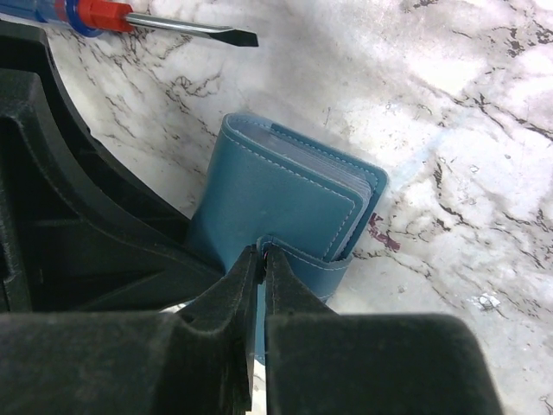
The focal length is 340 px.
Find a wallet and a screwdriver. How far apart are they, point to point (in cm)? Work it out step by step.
Wallet: at (281, 189), depth ~ 13.5 cm
Screwdriver: at (89, 17), depth ~ 16.2 cm
Offset across the image ~ 12.6 cm
Depth offset = 16.2 - 13.5 = 2.7 cm
Distance = sqrt(offset across the image**2 + depth offset**2) = sqrt(12.6**2 + 2.7**2) = 12.9 cm
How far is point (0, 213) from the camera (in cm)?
8.1
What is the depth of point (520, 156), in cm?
12.2
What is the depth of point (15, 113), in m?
0.071
